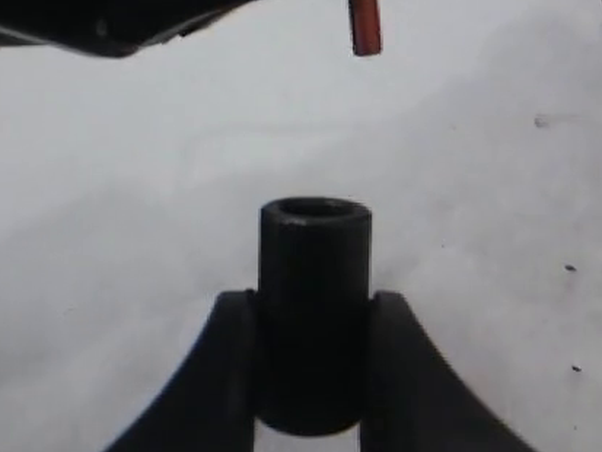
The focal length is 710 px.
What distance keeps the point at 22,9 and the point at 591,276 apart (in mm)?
216

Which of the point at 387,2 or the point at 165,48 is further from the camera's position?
the point at 165,48

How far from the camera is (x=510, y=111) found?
1.088ft

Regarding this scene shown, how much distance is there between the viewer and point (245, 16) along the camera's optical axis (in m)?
0.483

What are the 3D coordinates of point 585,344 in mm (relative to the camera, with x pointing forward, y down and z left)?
(257, 41, -99)

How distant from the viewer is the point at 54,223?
43.6cm

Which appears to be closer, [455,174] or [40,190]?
[455,174]

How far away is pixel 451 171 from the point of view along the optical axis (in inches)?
12.85

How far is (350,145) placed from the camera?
14.38 inches

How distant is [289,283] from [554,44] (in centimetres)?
28.4

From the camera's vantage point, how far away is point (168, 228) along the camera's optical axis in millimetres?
389

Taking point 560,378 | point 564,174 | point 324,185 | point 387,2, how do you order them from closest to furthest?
point 560,378, point 564,174, point 324,185, point 387,2

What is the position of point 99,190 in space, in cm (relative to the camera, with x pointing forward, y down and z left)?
(43.7, -2.2, 12.3)

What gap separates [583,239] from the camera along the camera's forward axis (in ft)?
0.915

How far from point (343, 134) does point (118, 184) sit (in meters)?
0.147

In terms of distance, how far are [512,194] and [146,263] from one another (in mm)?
190

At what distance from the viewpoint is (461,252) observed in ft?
0.982

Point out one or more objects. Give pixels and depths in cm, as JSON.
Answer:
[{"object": "sleeve", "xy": [314, 267], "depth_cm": 10.7}]
